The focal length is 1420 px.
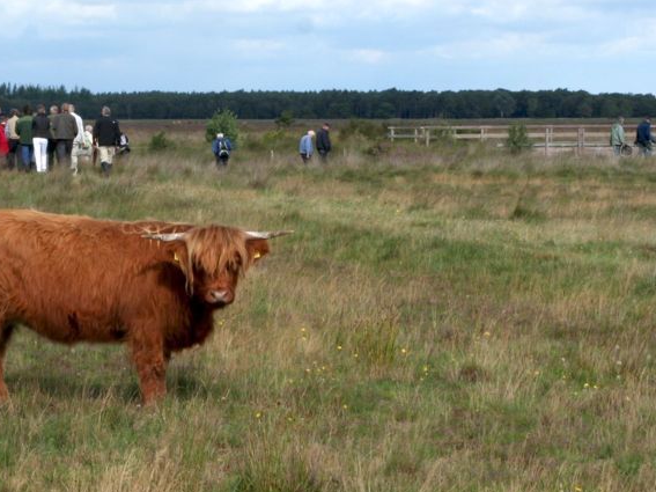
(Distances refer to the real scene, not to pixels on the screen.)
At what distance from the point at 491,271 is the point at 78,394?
6.02 metres

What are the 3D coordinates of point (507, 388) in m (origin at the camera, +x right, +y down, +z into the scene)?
(0.98, 0.78, 7.96)

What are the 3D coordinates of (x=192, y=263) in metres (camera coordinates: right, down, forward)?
(-0.73, 0.09, 7.70)

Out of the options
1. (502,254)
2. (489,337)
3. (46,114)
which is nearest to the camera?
(489,337)

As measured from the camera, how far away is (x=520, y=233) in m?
16.2

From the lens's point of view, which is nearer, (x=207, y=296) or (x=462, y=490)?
(x=462, y=490)

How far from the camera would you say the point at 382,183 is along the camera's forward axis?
25.0 meters

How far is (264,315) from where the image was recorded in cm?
1053

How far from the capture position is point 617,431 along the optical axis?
7.12m

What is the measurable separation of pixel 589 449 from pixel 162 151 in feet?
112

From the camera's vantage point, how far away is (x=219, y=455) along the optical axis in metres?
6.52

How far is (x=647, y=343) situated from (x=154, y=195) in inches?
439

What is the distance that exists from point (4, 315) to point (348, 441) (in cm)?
233

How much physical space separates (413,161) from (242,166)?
5.42 m

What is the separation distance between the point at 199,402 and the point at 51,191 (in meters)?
13.0

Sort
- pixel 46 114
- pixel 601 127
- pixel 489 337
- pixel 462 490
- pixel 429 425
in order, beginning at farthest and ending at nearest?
pixel 601 127
pixel 46 114
pixel 489 337
pixel 429 425
pixel 462 490

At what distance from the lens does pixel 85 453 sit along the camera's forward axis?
21.3 ft

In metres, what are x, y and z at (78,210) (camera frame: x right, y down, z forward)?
(-3.20, -0.46, 18.08)

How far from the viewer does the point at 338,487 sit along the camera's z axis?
5.88 m

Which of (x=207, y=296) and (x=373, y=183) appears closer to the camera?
(x=207, y=296)

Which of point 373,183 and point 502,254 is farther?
point 373,183

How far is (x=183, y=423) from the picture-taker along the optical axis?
7.05 meters

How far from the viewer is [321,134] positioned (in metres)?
33.3
